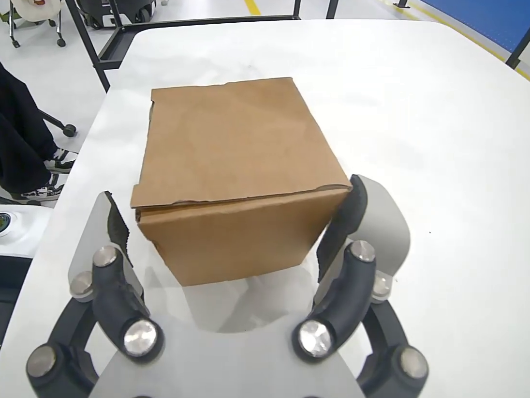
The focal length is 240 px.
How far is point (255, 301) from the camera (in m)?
0.138
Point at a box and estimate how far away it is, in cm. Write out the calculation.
Location: (230, 146)
Edges: (132, 191), (343, 171)
Apparent size = sqrt((343 - 132)^2 + (191 - 171)^2) = 212 px
Real size: about 7.6 cm
Depth = focal length * real size / apparent size = 240 * 7.6 / 212 = 8.6 cm
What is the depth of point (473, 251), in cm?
15.2
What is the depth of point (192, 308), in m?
0.136
